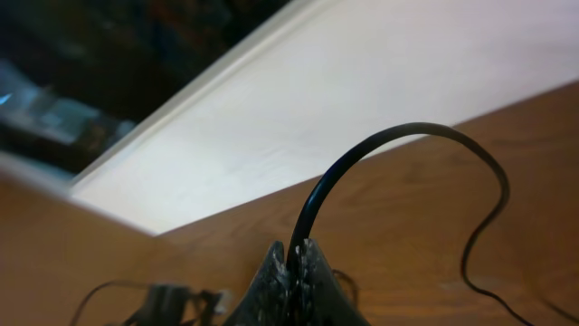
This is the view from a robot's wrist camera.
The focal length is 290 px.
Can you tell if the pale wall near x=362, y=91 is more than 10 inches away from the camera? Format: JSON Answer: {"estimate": true}
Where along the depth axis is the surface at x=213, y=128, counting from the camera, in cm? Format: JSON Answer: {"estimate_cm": 67.0}
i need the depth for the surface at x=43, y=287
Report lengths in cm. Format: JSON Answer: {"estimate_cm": 90.8}
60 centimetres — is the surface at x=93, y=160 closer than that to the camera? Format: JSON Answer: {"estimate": false}
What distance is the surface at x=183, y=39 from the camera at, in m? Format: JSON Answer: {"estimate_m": 0.705}
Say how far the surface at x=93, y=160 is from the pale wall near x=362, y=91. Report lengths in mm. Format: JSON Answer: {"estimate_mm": 887}
